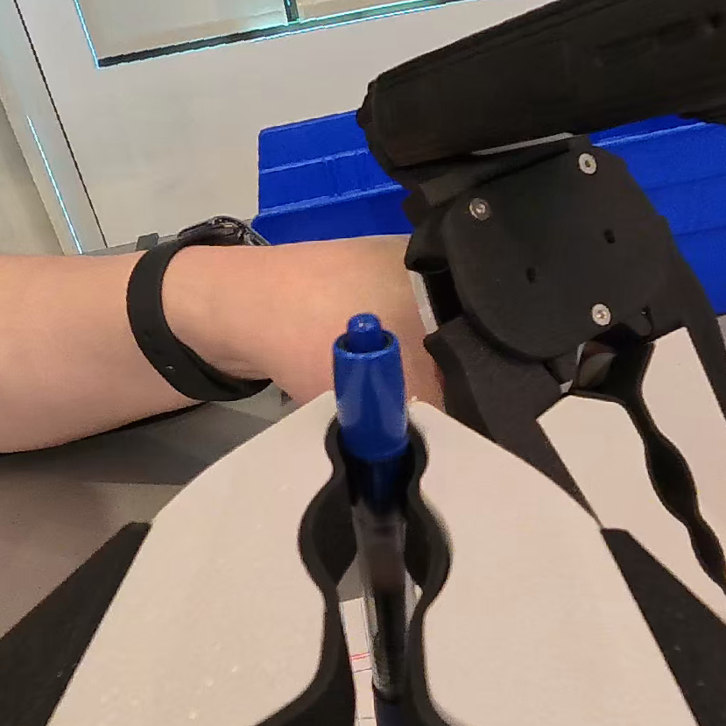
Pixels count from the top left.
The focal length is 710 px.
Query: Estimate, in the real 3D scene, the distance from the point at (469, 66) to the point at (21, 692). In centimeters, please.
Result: 14.7 cm or so.
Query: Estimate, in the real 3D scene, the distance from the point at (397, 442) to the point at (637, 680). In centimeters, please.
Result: 5.1 cm or so.
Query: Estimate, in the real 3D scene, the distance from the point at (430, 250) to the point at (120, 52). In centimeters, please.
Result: 285.0 cm or so.
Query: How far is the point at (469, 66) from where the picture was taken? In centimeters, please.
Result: 16.3 cm or so.
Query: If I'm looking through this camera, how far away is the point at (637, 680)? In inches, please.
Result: The point at (637, 680) sits about 2.7 in away.
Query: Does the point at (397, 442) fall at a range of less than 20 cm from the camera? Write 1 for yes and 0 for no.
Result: 1
